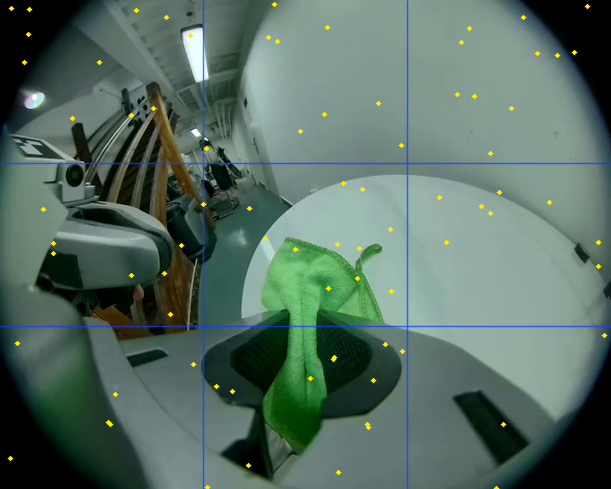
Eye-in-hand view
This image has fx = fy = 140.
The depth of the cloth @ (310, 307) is 11.0 cm.
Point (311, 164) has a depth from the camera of 108.2 cm.
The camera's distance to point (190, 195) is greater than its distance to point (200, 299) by 37.7 cm.
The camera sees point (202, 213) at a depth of 166.0 cm.
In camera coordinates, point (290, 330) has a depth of 10.3 cm.
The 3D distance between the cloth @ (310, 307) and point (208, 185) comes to 315.0 cm.
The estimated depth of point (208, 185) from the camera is 237.8 cm.
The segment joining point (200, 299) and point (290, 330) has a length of 142.9 cm.
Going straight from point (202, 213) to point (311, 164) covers 153.5 cm.
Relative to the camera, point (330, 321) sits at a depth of 8.8 cm.
